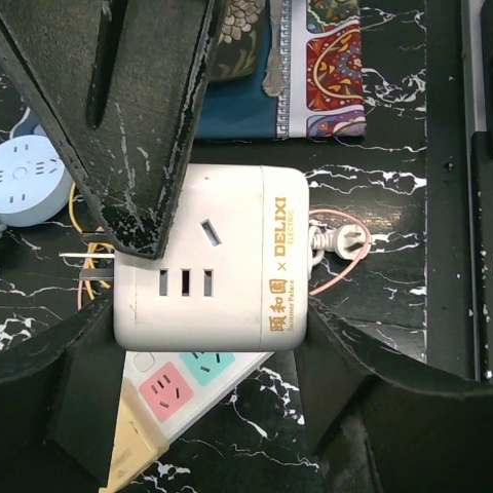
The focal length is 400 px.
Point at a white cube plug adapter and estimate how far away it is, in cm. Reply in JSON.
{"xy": [226, 290], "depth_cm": 11.4}
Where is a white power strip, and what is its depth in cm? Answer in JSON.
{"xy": [179, 385], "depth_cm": 31.4}
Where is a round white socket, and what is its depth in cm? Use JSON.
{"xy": [24, 182], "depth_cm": 41.3}
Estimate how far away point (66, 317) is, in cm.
38.5
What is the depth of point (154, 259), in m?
0.11
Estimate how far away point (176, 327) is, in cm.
11.3
